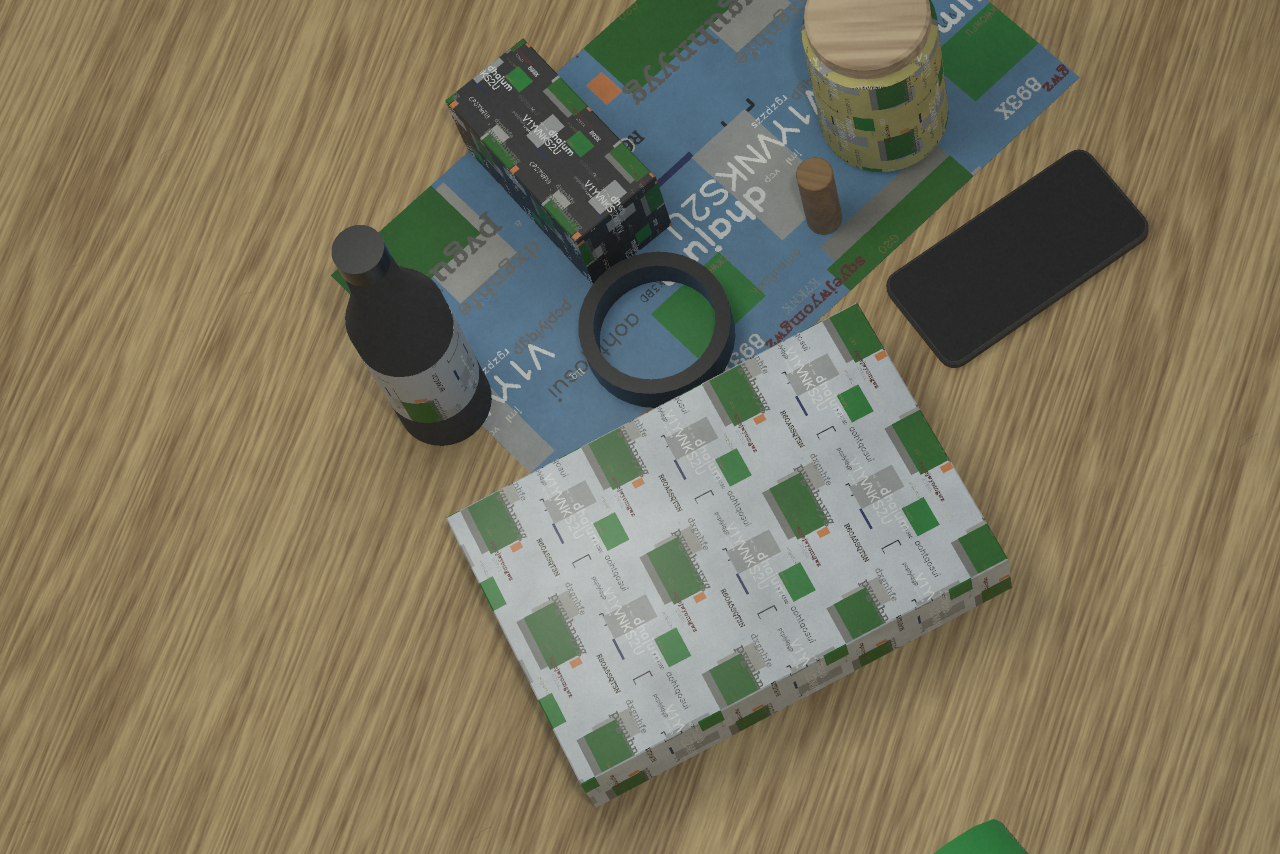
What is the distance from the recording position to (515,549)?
70.68 inches

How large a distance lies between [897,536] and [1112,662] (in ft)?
0.482

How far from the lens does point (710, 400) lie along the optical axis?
1.811m

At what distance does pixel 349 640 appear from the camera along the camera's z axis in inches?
72.79

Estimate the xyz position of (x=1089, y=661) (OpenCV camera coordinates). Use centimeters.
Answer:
(26.3, 13.7, 177.4)

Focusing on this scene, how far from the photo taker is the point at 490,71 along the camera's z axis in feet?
6.215

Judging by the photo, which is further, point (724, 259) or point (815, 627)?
point (724, 259)

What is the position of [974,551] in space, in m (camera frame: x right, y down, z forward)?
(0.193, 0.072, 1.752)

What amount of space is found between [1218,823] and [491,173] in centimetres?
61.4

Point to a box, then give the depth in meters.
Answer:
(729, 554), 1.774 meters

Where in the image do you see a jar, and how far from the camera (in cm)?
[876,79], 179.3 cm

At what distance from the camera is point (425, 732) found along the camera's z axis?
182.0cm

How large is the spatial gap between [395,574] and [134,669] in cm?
17.1

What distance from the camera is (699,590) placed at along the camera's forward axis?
176.9 cm

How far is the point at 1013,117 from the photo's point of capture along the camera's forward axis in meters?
1.907

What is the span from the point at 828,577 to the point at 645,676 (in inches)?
4.75

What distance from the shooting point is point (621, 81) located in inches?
77.09

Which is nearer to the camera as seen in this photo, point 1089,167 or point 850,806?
point 850,806
